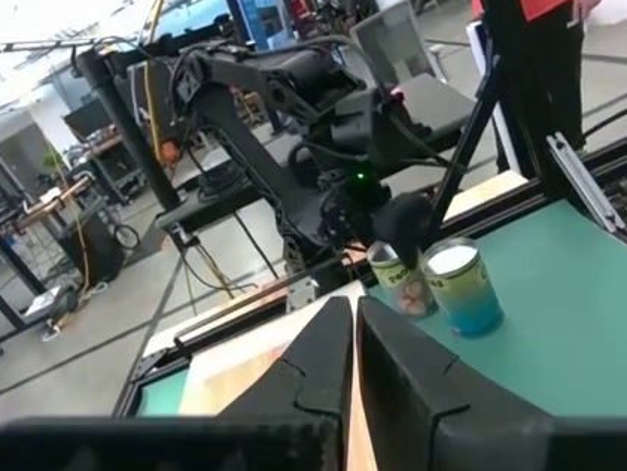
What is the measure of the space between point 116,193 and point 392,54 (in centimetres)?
339.2

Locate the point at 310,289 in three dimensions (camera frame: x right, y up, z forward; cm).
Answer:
(-0.5, -8.6, 77.1)

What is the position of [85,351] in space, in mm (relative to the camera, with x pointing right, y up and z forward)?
(-1606, -813, 3377)

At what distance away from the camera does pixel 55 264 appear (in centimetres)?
475.7

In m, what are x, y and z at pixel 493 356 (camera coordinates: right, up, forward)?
(0.194, -0.131, 0.521)

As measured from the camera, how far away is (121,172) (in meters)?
5.429

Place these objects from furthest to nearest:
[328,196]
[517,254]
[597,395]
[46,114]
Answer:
[46,114], [517,254], [328,196], [597,395]

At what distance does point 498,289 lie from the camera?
1.989ft

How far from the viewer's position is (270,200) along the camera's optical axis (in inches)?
27.67

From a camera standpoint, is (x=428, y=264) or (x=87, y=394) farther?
(x=87, y=394)

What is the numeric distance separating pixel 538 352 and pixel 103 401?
107.41 inches

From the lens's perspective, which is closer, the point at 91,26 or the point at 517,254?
the point at 517,254

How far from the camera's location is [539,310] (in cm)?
54.5

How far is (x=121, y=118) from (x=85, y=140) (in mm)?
4642

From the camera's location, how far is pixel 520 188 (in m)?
0.746

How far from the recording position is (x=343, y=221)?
0.562 metres

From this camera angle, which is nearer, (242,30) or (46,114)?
(242,30)

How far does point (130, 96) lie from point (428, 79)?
87.3cm

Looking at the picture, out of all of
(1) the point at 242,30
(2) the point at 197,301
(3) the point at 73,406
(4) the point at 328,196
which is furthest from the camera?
(2) the point at 197,301

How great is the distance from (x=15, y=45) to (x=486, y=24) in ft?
17.248

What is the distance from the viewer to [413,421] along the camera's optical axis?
0.066m

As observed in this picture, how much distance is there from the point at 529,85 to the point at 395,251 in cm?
29.2

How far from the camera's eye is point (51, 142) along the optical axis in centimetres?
507.1
